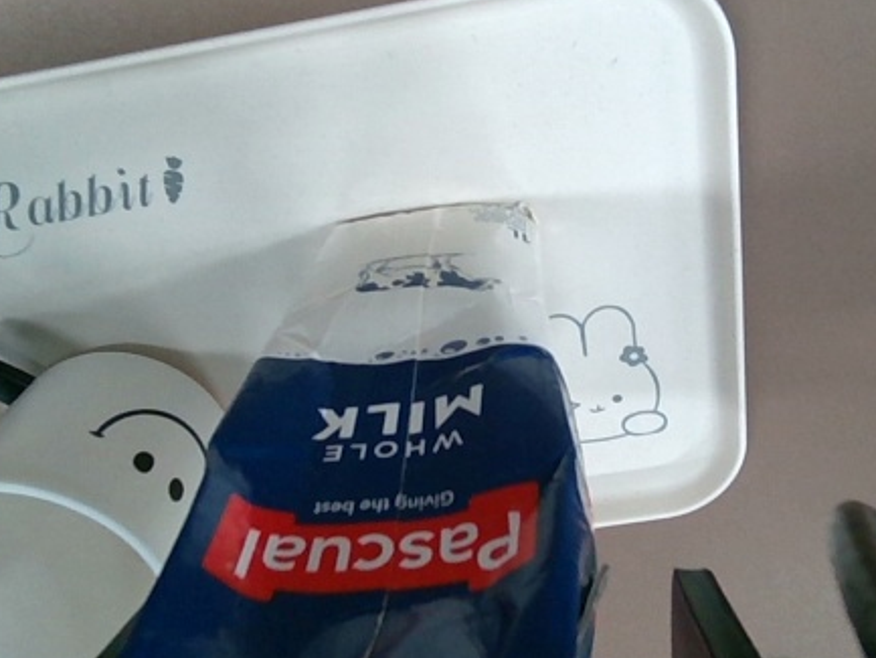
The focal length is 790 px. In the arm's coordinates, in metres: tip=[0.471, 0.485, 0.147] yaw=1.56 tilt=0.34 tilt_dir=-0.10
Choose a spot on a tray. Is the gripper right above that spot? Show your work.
Tray: pixel (138, 199)
Going straight down, the gripper lands at: (469, 285)
Error right in the image ≈ -0.116 m
Error up in the image ≈ 0.037 m
Image right, in the arm's axes = (cos(yaw), sin(yaw)) = (cos(1.56), sin(1.56)) = (0.011, 1.000)
Image up, in the arm's axes = (-sin(yaw), cos(yaw)) = (-1.000, 0.011)
Move = error right · image right + error up · image up = -0.116 · (0.011, 1.000) + 0.037 · (-1.000, 0.011) = (-0.038, -0.116) m
Target = tip + move = (0.471, 0.485) + (-0.038, -0.116) = (0.433, 0.369) m
Length of the move = √((-0.038)² + (-0.116)²) = 0.122 m
Lined up (within 0.02 m)? 0.122 ≥ 0.02, so no
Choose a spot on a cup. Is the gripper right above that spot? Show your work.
Cup: pixel (13, 559)
Going straight down, the gripper lands at: (469, 285)
Error right in the image ≈ -0.166 m
Error up in the image ≈ -0.082 m
Image right, in the arm's axes = (cos(yaw), sin(yaw)) = (cos(1.56), sin(1.56)) = (0.011, 1.000)
Image up, in the arm's axes = (-sin(yaw), cos(yaw)) = (-1.000, 0.011)
Move = error right · image right + error up · image up = -0.166 · (0.011, 1.000) + (-0.082) · (-1.000, 0.011) = (0.080, -0.167) m
Target = tip + move = (0.471, 0.485) + (0.080, -0.167) = (0.551, 0.318) m
Length of the move = √(0.080² + (-0.167)²) = 0.185 m
Lined up (within 0.02 m)? 0.185 ≥ 0.02, so no
